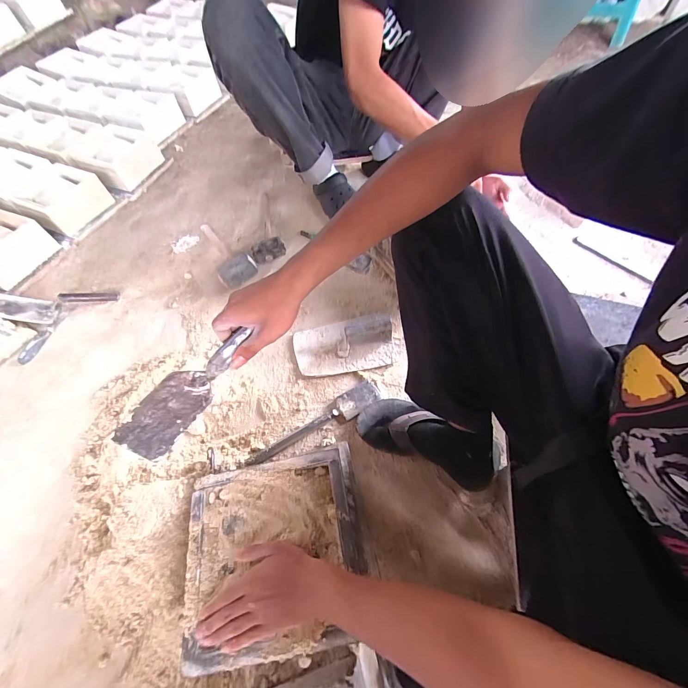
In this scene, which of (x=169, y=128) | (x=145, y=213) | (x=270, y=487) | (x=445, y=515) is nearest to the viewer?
(x=270, y=487)

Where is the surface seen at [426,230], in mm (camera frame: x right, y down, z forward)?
(100, -137, 389)

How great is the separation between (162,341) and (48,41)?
5.018ft

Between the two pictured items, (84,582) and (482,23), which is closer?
(84,582)

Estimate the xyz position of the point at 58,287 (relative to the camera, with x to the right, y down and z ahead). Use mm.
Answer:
(-808, -160, 915)

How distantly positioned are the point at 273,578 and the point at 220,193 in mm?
1084

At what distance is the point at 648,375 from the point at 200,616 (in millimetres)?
569

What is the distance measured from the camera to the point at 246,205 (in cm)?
102.9

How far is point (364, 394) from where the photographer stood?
685 millimetres

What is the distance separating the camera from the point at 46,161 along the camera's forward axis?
1.038 m

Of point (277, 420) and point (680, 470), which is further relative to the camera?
point (277, 420)

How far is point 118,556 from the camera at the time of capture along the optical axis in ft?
1.694

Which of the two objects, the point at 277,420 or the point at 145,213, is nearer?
the point at 277,420

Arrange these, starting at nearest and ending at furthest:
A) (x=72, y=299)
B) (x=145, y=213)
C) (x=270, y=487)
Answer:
(x=270, y=487), (x=72, y=299), (x=145, y=213)

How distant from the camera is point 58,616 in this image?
544 millimetres

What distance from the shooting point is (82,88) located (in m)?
1.235

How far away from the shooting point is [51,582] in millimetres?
570

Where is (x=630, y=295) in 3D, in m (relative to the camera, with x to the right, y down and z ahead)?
(0.683, -0.115, 0.769)

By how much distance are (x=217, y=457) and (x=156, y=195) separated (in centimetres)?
93.5

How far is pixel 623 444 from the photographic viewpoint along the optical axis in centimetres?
27.2

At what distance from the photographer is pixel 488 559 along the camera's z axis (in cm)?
54.1

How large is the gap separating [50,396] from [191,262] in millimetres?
468

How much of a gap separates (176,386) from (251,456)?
282mm
